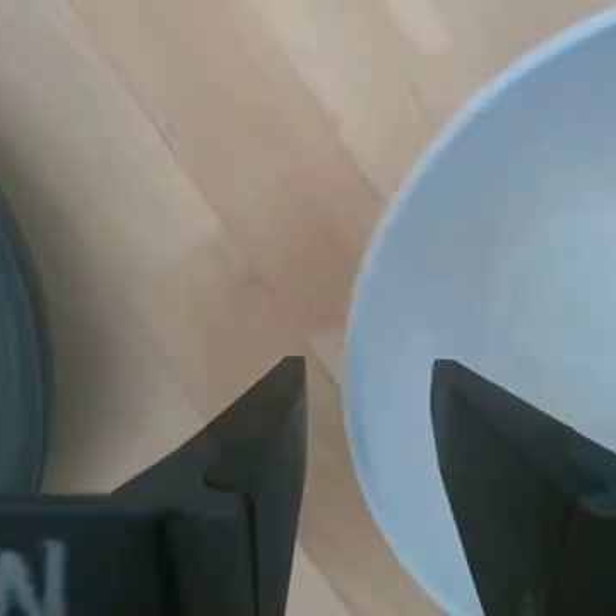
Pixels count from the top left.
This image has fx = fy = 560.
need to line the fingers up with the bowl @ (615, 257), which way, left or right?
Right.
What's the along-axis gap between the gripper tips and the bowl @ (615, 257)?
0.067 m.
